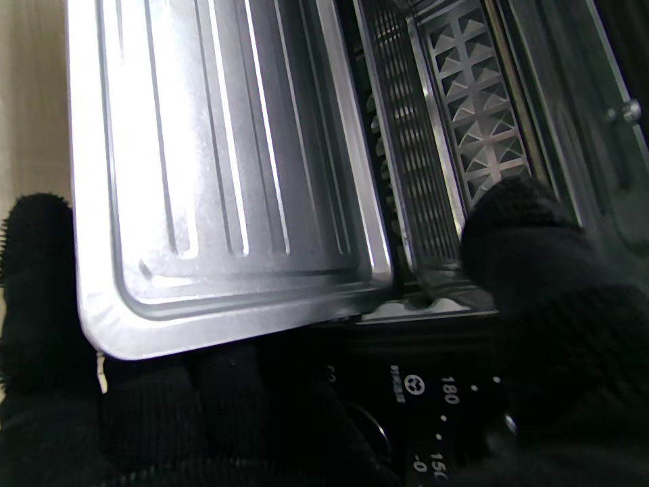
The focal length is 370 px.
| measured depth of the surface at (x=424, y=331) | 12.6 centimetres |
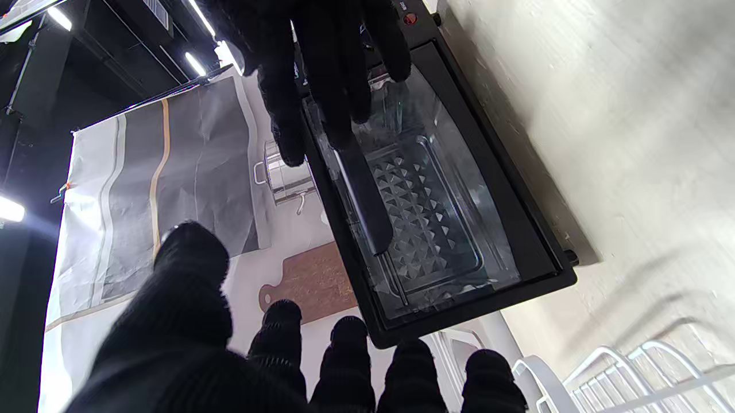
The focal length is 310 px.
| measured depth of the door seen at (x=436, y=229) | 28.8 centimetres |
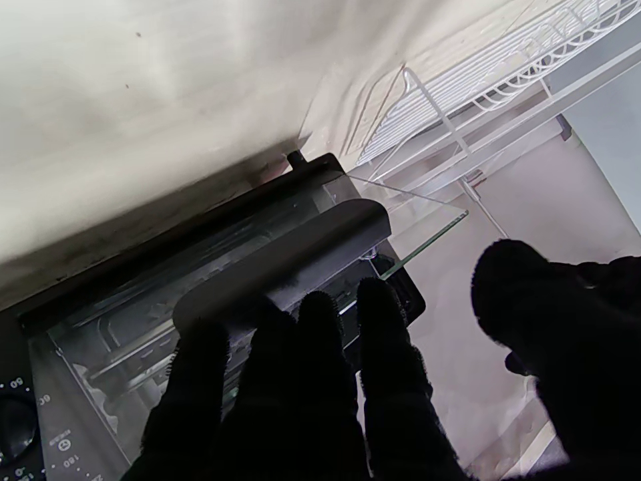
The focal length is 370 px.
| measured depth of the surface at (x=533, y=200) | 81.8 centimetres |
